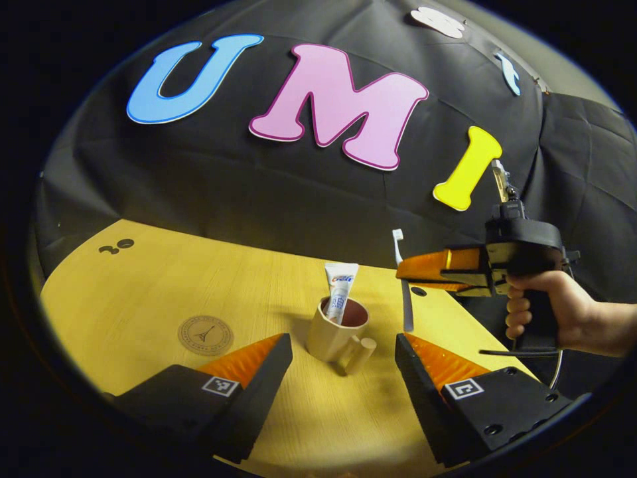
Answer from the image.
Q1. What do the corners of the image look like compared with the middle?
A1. The corners are dark, while the middle is lit and clear, as with a fisheye lens.

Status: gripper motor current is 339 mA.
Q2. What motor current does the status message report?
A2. The gripper motor current is 339 mA.

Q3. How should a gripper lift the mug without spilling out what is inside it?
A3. Grip it firmly by the handle or sides and keep it upright while lifting slowly.

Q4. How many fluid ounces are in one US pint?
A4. 16 fluid ounces

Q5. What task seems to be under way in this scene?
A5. Hand-held grippers seem to be putting toothbrushing items into a cup.

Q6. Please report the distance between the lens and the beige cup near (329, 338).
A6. Approximately 10.1 in.

